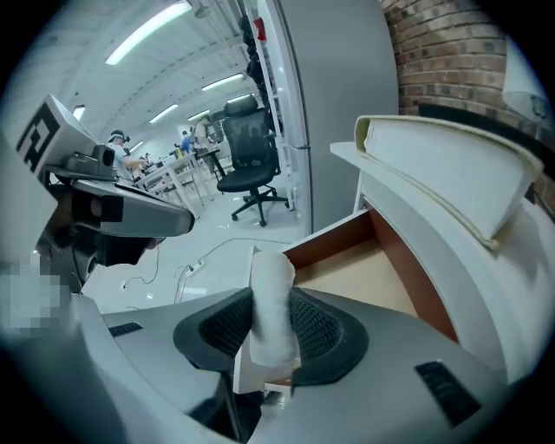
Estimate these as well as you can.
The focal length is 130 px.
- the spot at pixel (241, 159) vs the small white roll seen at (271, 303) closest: the small white roll seen at (271, 303)
